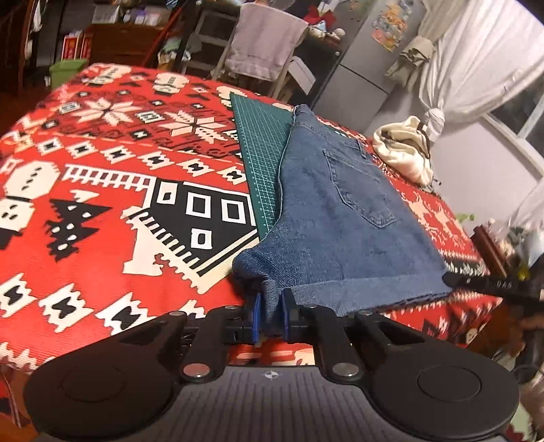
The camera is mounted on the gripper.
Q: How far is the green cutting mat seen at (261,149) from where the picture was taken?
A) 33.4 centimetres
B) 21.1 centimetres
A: A
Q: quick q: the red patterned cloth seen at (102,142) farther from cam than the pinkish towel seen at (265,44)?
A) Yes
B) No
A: B
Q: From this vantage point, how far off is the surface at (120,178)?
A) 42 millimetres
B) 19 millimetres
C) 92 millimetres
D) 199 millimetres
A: D
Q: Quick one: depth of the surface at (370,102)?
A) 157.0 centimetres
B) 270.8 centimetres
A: A
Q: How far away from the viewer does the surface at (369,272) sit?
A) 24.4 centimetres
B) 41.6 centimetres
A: A
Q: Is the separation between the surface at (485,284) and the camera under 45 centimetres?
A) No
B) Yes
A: B
